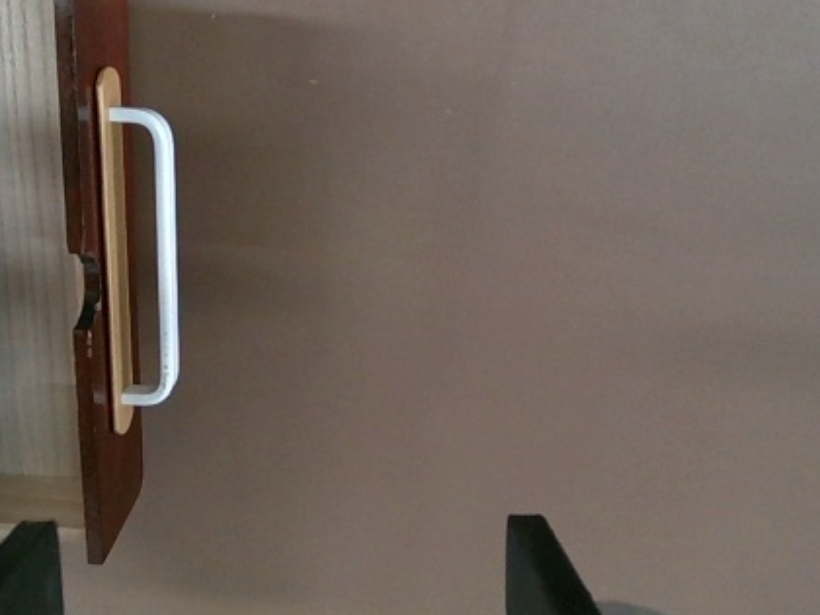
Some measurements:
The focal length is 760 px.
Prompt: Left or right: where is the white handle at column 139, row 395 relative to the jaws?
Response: left

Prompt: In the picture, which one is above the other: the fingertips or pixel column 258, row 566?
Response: the fingertips

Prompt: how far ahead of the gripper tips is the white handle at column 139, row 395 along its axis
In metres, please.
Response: 0.27

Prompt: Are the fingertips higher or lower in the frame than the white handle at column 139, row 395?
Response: lower

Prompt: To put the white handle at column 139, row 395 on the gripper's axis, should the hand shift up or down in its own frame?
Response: down

